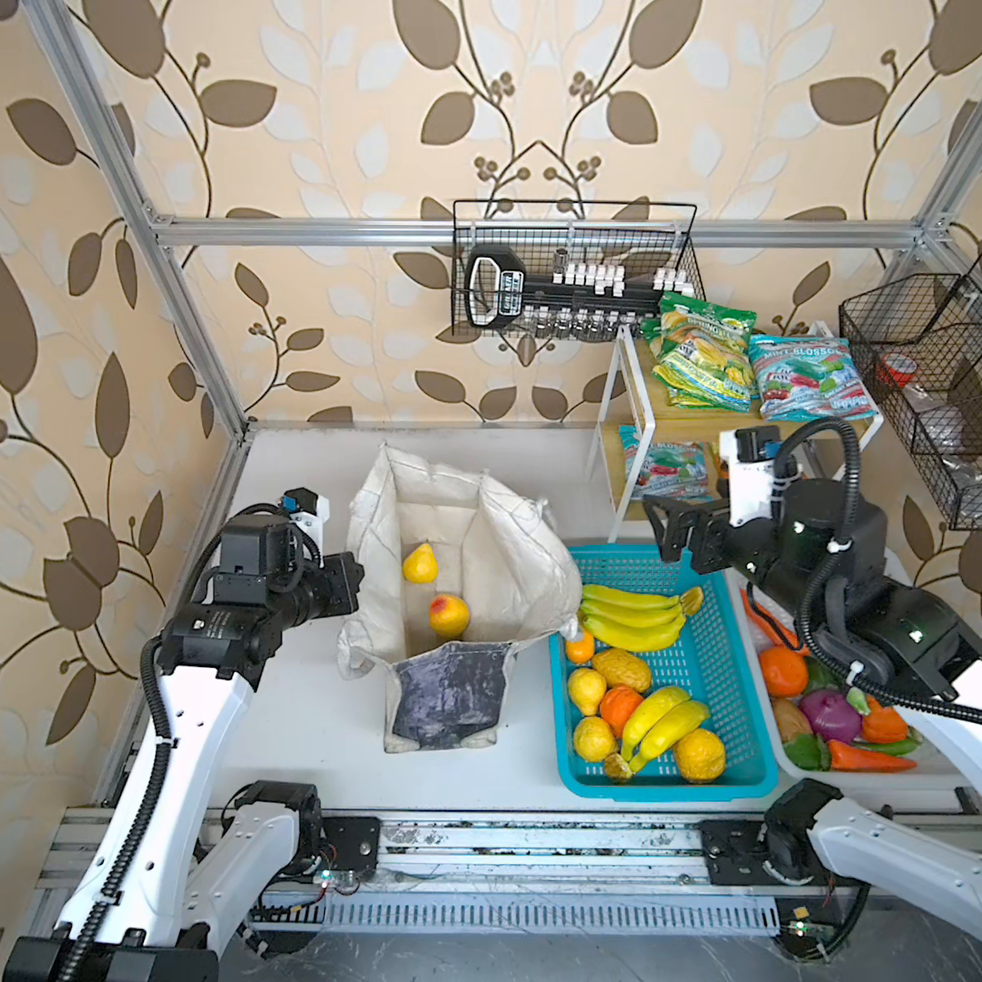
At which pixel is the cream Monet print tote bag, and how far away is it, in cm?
(508, 552), 84.0 cm
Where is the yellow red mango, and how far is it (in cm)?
(449, 615), 89.7 cm
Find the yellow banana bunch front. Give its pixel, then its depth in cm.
(662, 718), 78.6 cm
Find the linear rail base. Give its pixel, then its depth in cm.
(295, 865), 69.0 cm
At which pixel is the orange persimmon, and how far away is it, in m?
(619, 704), 0.814 m
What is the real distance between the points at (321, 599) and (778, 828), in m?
0.56
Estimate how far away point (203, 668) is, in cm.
48.1
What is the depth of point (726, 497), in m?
0.67
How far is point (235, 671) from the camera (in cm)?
48.4
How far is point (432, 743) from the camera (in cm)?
83.9
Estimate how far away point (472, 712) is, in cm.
75.3
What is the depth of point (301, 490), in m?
0.68
